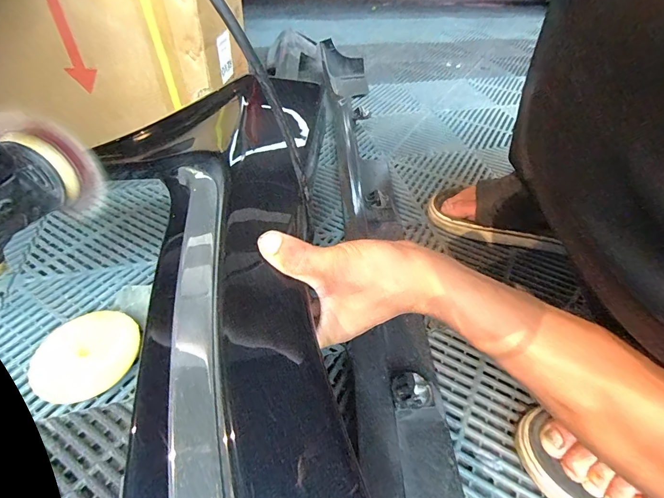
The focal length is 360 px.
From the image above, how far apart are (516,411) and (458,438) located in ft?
0.241

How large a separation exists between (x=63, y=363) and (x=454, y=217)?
526 millimetres

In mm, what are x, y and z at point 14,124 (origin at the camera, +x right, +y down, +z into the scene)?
(-312, -123, 355)

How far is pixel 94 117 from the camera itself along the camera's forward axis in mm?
636

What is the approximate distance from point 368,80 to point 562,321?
94.3cm

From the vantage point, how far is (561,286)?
50.0 cm

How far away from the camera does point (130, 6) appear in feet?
1.779

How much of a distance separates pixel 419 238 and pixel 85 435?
488 mm

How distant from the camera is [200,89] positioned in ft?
1.999

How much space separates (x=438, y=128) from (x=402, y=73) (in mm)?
351

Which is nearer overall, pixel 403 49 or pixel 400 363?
pixel 400 363

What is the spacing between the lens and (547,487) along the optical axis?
1.021 feet

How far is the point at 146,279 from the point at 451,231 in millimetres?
449

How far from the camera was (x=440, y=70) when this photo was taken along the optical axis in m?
1.102

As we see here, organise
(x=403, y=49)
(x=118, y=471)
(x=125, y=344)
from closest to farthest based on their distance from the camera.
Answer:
(x=118, y=471) → (x=125, y=344) → (x=403, y=49)

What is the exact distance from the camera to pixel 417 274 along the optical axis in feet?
0.789

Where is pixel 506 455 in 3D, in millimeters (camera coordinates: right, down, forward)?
(168, 199, 345)

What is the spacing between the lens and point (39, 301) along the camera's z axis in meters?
0.454

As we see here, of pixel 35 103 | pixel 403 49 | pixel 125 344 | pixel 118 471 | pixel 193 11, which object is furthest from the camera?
pixel 403 49

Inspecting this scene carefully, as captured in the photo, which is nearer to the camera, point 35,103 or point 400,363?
point 400,363

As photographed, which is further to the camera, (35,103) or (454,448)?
(35,103)

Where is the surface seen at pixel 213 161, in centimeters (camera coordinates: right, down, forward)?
(-11.0, -8.2, 33.3)

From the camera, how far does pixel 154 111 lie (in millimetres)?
676
